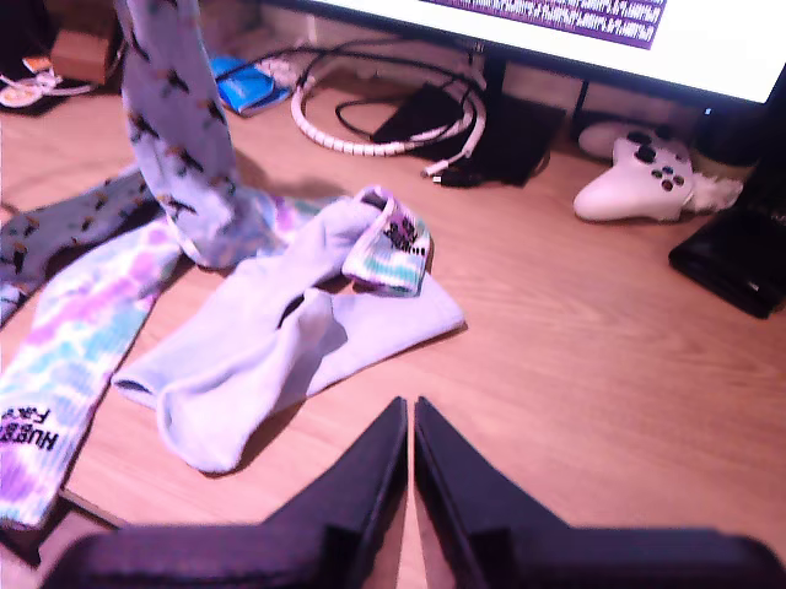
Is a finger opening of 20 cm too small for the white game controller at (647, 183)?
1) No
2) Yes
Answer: 1
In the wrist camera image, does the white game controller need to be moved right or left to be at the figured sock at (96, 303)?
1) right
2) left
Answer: 2
